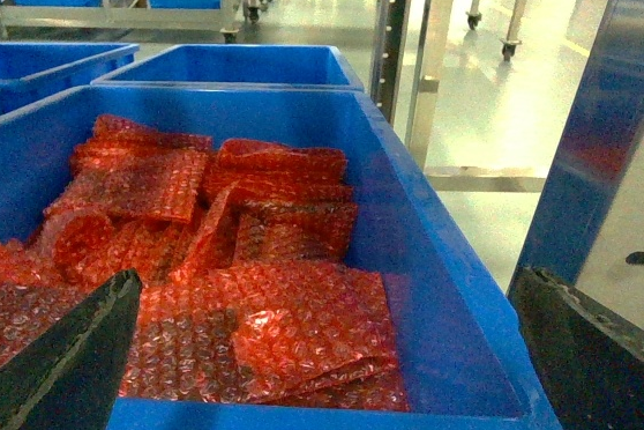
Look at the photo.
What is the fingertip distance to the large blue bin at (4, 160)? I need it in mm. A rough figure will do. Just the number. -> 392
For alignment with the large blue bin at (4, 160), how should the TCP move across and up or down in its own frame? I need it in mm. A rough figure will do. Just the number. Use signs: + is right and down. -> (-254, 113)
